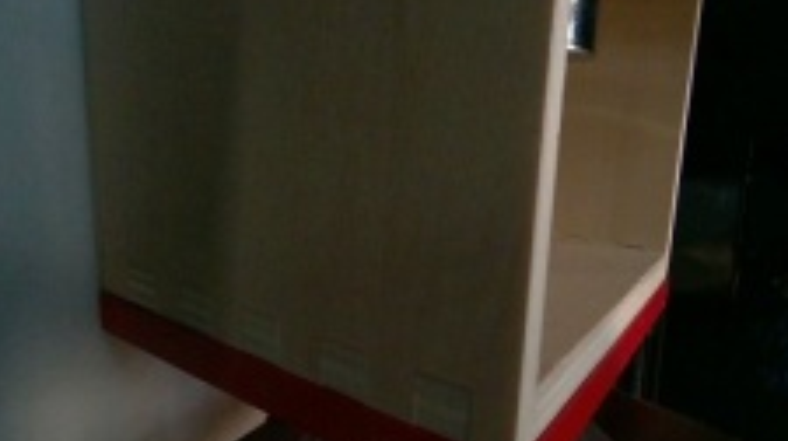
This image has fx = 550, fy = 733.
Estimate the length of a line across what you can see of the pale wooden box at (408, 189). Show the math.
True span ≈ 12.1 cm
Edge pixels: (96, 189), (677, 189)
Apparent span = 677 - 96 = 581 px
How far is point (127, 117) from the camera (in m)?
0.084
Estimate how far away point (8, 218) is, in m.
0.081
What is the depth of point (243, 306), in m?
0.078
